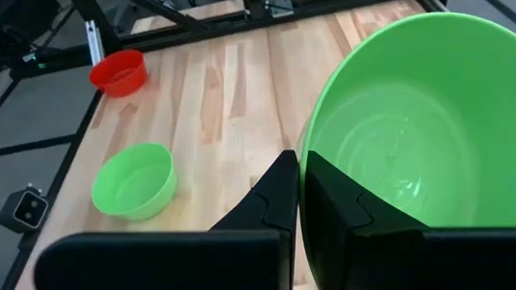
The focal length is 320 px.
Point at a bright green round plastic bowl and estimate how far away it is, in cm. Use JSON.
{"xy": [136, 182], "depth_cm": 48.9}
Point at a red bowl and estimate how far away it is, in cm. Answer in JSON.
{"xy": [113, 81], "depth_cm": 69.2}
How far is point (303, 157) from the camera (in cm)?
9.6
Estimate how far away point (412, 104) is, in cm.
15.2
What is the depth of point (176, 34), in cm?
78.1
